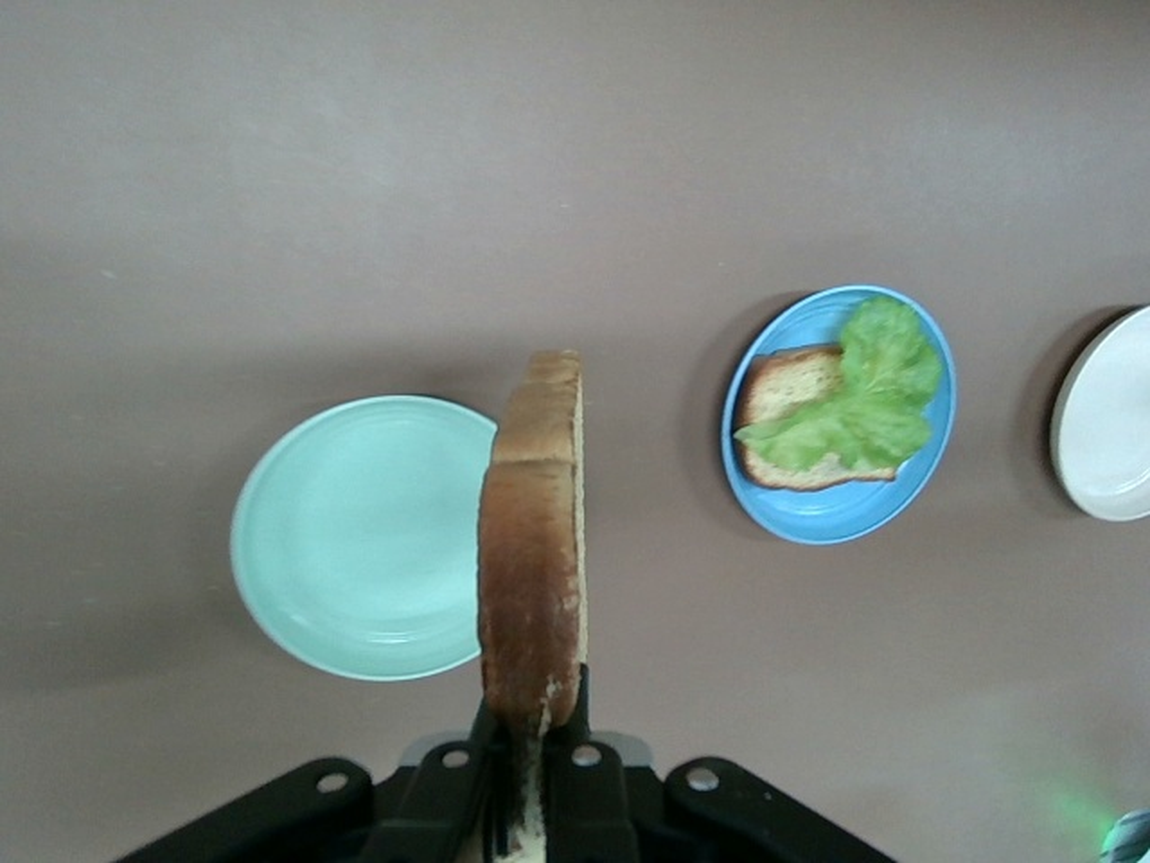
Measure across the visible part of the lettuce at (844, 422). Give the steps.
Actual size ≈ 14.0 cm
Endpoints: (798, 470), (927, 339)
Size in pixels = √((927 - 798)² + (470 - 339)²) = 184 px
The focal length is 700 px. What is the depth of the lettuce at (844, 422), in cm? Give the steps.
Depth = focal length × actual size / size in pixels = 700 × 14.0 / 184 = 53.3 cm
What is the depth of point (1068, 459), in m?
0.612
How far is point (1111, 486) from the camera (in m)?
0.639
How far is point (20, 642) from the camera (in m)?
0.427
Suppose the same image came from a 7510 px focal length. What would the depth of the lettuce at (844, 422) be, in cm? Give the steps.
Depth = focal length × actual size / size in pixels = 7510 × 14.0 / 184 = 571.4 cm
